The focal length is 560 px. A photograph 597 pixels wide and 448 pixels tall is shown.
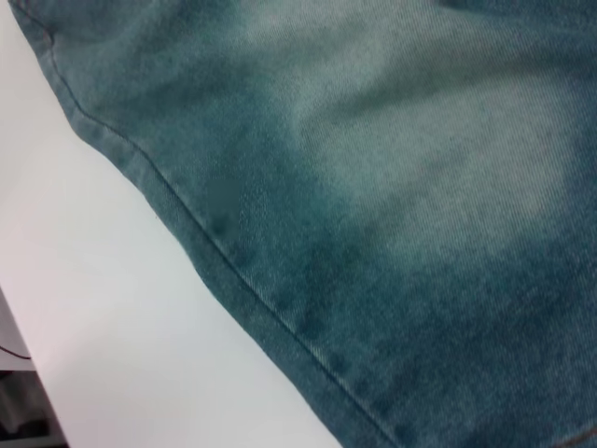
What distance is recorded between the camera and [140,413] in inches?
10.34

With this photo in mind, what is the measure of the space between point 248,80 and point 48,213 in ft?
0.462

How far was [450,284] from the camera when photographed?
0.212 meters

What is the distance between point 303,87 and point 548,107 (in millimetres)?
105

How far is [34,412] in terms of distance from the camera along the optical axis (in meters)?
1.512

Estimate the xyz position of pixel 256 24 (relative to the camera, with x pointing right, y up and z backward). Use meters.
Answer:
(-0.023, 0.097, -0.275)

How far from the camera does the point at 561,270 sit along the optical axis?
0.646 ft

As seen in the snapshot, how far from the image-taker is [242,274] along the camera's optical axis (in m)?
0.251

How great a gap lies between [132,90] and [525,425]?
0.243m

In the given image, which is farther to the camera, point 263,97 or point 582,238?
point 263,97

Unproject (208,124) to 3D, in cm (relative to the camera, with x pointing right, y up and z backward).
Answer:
(-4.8, 5.0, -28.0)

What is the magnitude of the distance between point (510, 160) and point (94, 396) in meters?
0.218

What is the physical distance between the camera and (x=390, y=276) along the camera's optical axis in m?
0.223

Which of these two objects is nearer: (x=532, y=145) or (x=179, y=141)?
(x=532, y=145)

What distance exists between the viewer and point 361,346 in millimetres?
220

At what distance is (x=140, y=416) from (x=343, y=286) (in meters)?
0.116

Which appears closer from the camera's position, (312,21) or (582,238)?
(582,238)

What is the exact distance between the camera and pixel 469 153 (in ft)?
0.721

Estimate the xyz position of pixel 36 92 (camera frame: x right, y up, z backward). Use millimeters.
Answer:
(-164, 81, -348)

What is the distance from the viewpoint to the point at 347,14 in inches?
10.00

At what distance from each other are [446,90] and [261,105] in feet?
0.286
